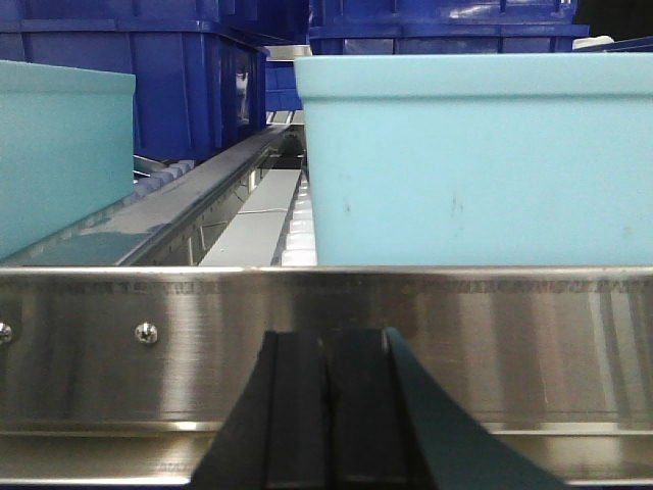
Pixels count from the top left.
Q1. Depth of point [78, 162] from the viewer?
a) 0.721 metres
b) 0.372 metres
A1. b)

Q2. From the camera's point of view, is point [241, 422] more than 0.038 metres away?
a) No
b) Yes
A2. b)

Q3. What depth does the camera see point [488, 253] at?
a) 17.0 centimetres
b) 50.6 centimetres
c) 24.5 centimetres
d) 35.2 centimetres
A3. c)

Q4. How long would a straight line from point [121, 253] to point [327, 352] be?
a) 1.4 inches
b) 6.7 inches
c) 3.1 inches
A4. b)

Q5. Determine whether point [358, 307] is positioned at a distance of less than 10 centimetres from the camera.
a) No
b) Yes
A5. a)

